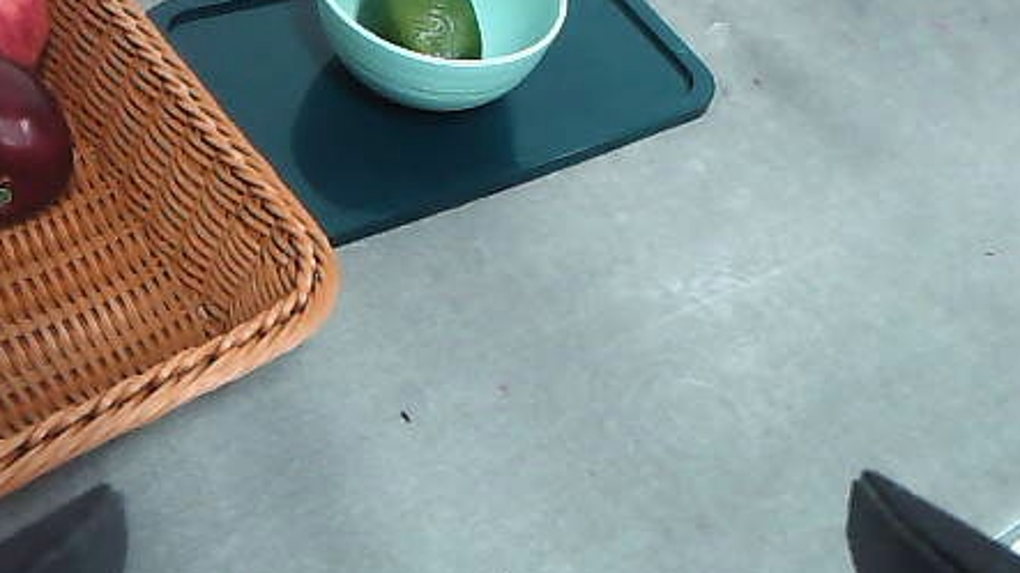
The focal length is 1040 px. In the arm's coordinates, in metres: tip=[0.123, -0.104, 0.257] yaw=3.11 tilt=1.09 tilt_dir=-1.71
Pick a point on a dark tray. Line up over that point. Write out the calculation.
Dark tray: at (533, 130)
Where the gripper would land: below the image
Error right in the image ~ 0.064 m
Error up in the image ~ 0.326 m
Image right, in the arm's axes = (cos(yaw), sin(yaw)) = (cos(3.11), sin(3.11)) = (-1.000, 0.032)
Image up, in the arm's axes = (-sin(yaw), cos(yaw)) = (-0.032, -1.000)
Move = error right * image right + error up * image up = 0.064 * (-1.000, 0.032) + 0.326 * (-0.032, -1.000) = (-0.074, -0.324) m
Target = tip + move = (0.123, -0.104) + (-0.074, -0.324) = (0.049, -0.428) m
Distance to move = sqrt((-0.074)**2 + (-0.324)**2) = 0.332 m
Lined up before the move (within 0.02 m)? 0.332 >= 0.02, so no
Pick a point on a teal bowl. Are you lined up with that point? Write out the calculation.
Teal bowl: at (434, 88)
Where the gripper would land: below the image
Error right in the image ~ 0.010 m
Error up in the image ~ 0.304 m
Image right, in the arm's axes = (cos(yaw), sin(yaw)) = (cos(3.11), sin(3.11)) = (-1.000, 0.032)
Image up, in the arm's axes = (-sin(yaw), cos(yaw)) = (-0.032, -1.000)
Move = error right * image right + error up * image up = 0.010 * (-1.000, 0.032) + 0.304 * (-0.032, -1.000) = (-0.020, -0.304) m
Target = tip + move = (0.123, -0.104) + (-0.020, -0.304) = (0.103, -0.408) m
Distance to move = sqrt((-0.020)**2 + (-0.304)**2) = 0.305 m
Lined up (within 0.02 m)? 0.305 >= 0.02, so no
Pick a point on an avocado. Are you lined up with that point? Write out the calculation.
Avocado: at (424, 8)
Where the gripper would land: below the image
Error right in the image ~ 0.003 m
Error up in the image ~ 0.348 m
Image right, in the arm's axes = (cos(yaw), sin(yaw)) = (cos(3.11), sin(3.11)) = (-1.000, 0.032)
Image up, in the arm's axes = (-sin(yaw), cos(yaw)) = (-0.032, -1.000)
Move = error right * image right + error up * image up = 0.003 * (-1.000, 0.032) + 0.348 * (-0.032, -1.000) = (-0.014, -0.348) m
Target = tip + move = (0.123, -0.104) + (-0.014, -0.348) = (0.109, -0.452) m
Distance to move = sqrt((-0.014)**2 + (-0.348)**2) = 0.348 m
Lined up (within 0.02 m)? 0.348 >= 0.02, so no
